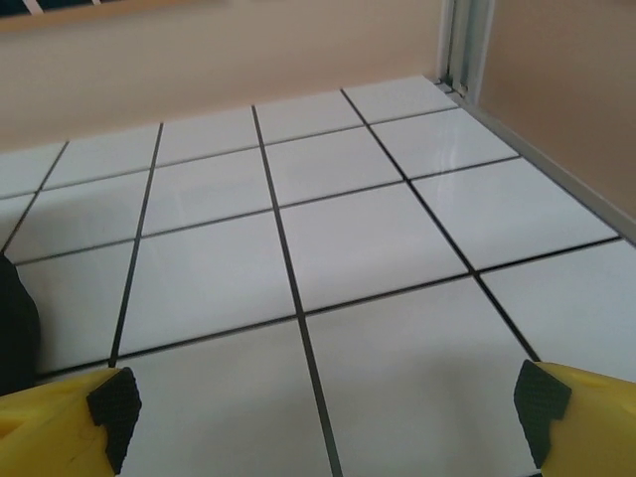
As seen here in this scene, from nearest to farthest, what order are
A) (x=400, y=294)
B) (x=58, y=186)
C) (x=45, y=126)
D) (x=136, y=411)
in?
(x=136, y=411) < (x=400, y=294) < (x=58, y=186) < (x=45, y=126)

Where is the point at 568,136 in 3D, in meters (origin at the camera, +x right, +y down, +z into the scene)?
(0.221, -0.093, 0.342)

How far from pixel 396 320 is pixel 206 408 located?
0.331ft

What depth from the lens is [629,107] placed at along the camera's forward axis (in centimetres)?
28.6

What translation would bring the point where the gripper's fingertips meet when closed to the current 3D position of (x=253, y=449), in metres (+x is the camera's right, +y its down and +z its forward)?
(-0.029, 0.052, 0.069)

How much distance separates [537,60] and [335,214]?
264mm

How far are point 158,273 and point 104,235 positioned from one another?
0.070 metres

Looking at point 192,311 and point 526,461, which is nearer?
point 526,461

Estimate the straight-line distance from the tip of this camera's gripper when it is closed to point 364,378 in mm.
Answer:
94

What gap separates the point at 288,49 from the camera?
0.437 meters

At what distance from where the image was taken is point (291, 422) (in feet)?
0.554

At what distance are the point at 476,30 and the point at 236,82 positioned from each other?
10.87 inches

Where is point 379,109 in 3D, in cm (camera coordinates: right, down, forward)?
(6.1, -13.3, 39.1)

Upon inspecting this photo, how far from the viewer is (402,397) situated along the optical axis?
17.2 cm

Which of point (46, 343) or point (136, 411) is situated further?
point (46, 343)

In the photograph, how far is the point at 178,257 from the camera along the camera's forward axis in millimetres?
256

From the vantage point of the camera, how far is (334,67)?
460 mm

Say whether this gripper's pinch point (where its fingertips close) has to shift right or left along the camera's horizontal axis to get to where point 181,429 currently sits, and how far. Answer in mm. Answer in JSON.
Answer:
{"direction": "left", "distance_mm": 62}

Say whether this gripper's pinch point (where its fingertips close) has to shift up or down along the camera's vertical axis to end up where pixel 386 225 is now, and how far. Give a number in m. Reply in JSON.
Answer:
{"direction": "up", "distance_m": 0.046}

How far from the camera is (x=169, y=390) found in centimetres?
18.6

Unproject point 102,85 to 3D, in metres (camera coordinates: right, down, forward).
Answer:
(-0.231, -0.169, 0.419)

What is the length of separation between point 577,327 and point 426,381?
8.0cm

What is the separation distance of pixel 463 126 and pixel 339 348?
0.249m

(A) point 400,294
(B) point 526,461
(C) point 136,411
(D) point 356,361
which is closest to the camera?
(C) point 136,411

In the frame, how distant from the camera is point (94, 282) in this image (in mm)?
247

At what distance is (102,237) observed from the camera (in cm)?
28.3

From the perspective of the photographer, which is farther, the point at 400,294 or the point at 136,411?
the point at 400,294
